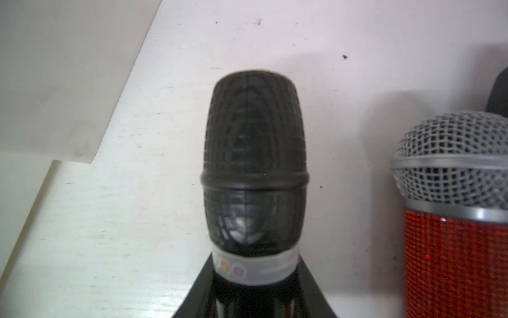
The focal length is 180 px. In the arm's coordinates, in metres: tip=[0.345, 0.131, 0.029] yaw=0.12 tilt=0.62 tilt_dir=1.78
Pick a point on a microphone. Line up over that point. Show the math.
Microphone: at (450, 161)
Going straight down, the gripper lands at: (258, 246)
Gap right in the image ≈ 0.084 m
Gap up in the image ≈ 0.046 m
Image right, in the arm's axes = (cos(yaw), sin(yaw)) = (cos(0.12), sin(0.12)) = (0.993, 0.120)
Image up, in the arm's axes = (-sin(yaw), cos(yaw)) = (-0.120, 0.993)
Move = gap right · image right + gap up · image up = 0.084 · (0.993, 0.120) + 0.046 · (-0.120, 0.993) = (0.078, 0.056) m
New position = tip + move = (0.345, 0.131) + (0.078, 0.056) = (0.423, 0.187) m
Distance to move = √(0.078² + 0.056²) = 0.096 m
Lined up to begin with (within 0.02 m)? 0.096 ≥ 0.02, so no
